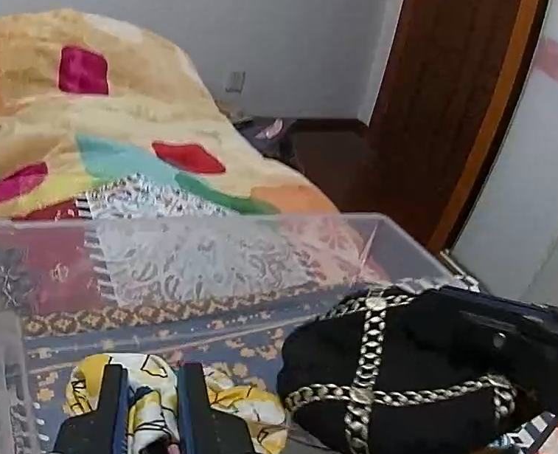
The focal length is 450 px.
What's the range from the camera to the big colourful blanket at [8, 119] in cm? Number only. Answer: 52.5
In this picture, how far from the camera is the wooden door at [473, 9] in cm? Number only. Answer: 174.4
Camera-to-pixel [116, 136] range in cm? Number only. Answer: 56.5
Report the depth value at pixel [361, 86]. (in cm) Number only. Answer: 235.0
Work out how far pixel [375, 156] is from the camera's viewpoint. (in cm) Number only. Answer: 231.0
Depth to pixel [319, 339], please. (in cm) Number only. Answer: 17.1
Checking: how far is pixel [269, 12] from my camera right now in cm? Number only. Answer: 176.1
distance the wooden door at [473, 9] and the big colourful blanket at [8, 119]
(in cm) Number only. Answer: 194.7
